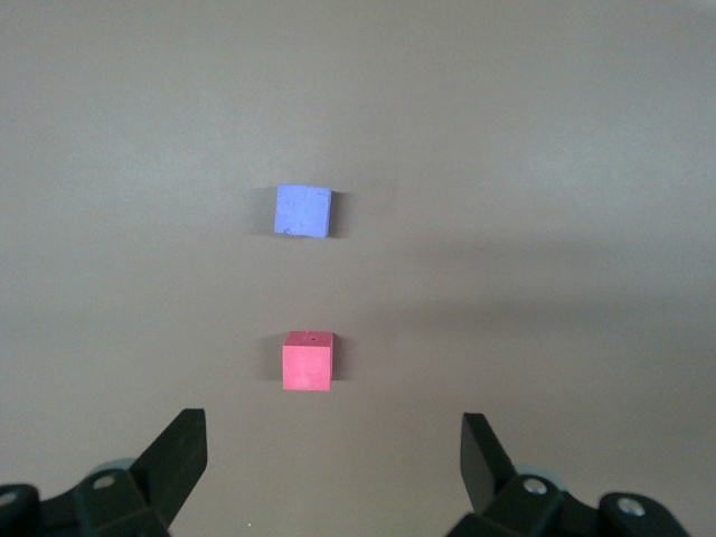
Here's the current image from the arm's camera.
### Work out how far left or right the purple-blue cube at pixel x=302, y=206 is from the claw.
2.4 inches left

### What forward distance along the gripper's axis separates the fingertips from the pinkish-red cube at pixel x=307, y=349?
14.8 inches

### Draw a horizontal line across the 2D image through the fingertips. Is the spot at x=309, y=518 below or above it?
below

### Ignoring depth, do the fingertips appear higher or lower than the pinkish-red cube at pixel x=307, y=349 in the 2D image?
lower

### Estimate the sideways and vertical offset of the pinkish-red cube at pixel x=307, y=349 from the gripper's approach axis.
2.3 inches left / 2.6 inches down

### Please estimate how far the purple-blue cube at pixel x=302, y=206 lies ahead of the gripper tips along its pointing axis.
14.2 inches

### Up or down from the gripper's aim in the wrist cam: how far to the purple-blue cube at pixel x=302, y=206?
4.3 inches up

